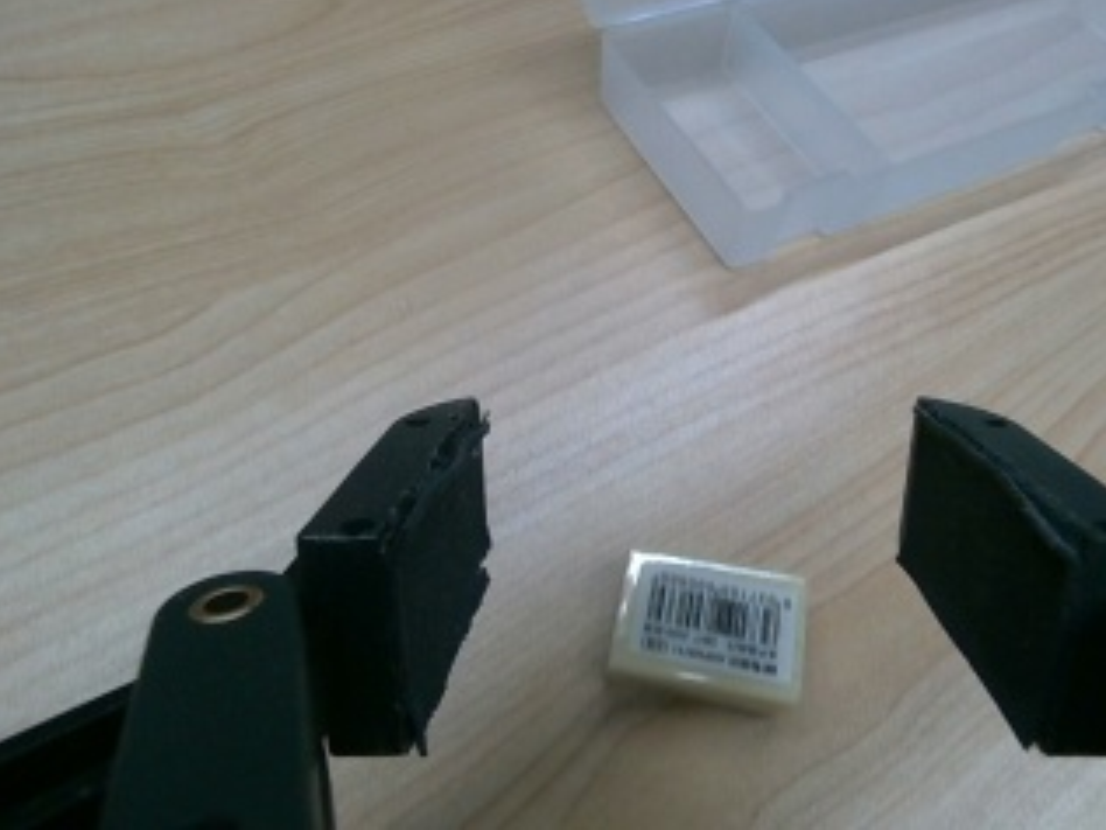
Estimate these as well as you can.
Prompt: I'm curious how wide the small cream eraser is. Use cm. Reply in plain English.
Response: About 2.1cm across.

